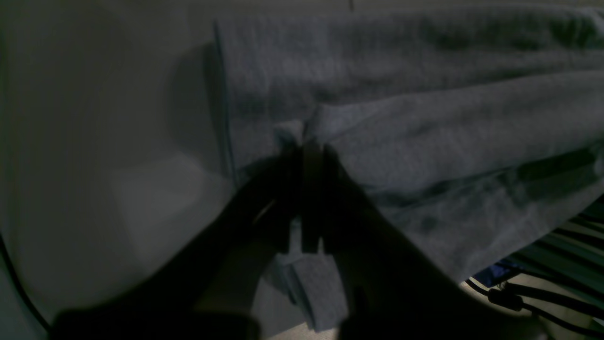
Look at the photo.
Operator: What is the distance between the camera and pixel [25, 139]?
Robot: About 12.1 centimetres
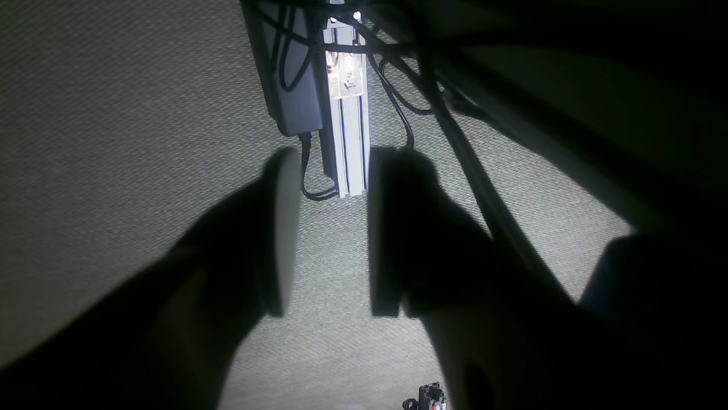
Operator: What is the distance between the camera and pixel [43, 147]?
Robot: About 56.9 centimetres
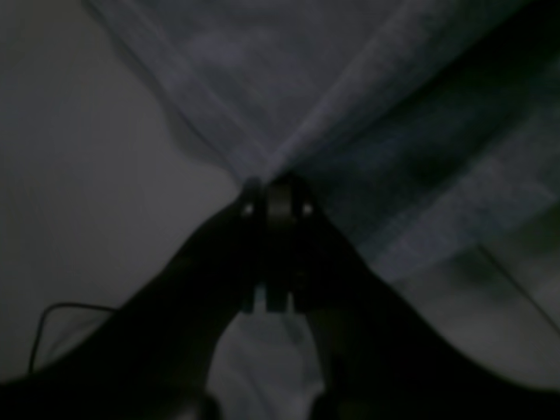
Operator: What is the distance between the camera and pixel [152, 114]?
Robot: About 21.8 centimetres
